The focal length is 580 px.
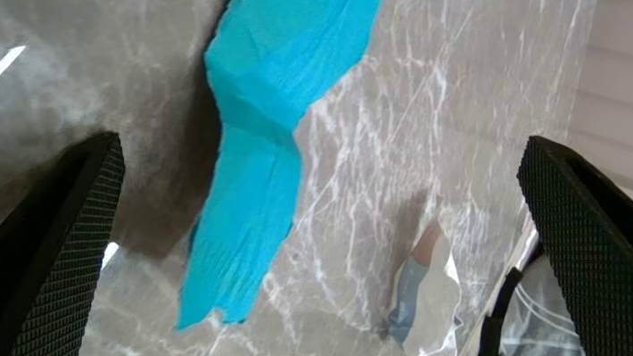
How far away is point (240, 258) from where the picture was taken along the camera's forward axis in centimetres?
13.9

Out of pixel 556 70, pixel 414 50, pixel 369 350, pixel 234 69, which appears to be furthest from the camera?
pixel 556 70

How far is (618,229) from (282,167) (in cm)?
7.4

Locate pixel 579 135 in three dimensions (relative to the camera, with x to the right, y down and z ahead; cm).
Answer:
(34.6, -5.7, 79.0)

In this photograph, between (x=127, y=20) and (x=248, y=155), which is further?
(x=248, y=155)

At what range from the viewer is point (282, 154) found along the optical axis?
5.60 inches

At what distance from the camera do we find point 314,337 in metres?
0.253

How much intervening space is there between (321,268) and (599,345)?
0.135m

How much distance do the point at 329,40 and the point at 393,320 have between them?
0.227 meters

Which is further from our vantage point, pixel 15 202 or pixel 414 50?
pixel 414 50

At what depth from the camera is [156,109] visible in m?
0.119

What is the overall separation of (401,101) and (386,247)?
0.086m

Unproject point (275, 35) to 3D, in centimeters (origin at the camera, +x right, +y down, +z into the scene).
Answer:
(-1.0, -3.3, 13.4)

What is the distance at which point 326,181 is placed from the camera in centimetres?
20.2

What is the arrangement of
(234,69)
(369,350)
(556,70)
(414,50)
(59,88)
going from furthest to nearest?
(556,70)
(369,350)
(414,50)
(234,69)
(59,88)

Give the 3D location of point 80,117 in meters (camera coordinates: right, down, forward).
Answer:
(-0.044, -0.011, 0.104)

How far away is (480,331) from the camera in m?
0.726

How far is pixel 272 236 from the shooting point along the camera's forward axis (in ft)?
0.490

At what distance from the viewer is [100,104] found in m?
0.107

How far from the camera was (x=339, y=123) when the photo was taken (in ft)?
0.635

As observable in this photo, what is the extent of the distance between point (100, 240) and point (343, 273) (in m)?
0.159

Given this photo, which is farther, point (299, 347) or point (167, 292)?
point (299, 347)
